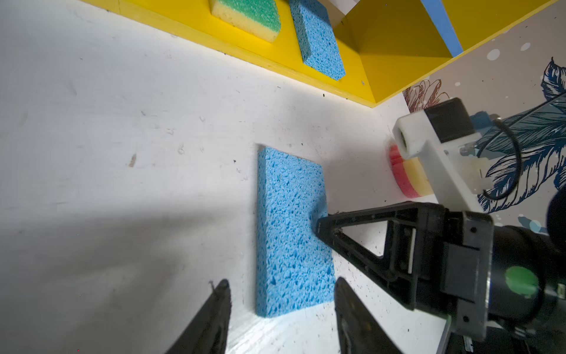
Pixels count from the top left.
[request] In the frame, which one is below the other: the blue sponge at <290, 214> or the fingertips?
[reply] the fingertips
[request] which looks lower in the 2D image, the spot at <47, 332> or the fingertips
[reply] the spot at <47, 332>
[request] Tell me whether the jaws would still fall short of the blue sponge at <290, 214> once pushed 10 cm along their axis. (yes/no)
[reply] no
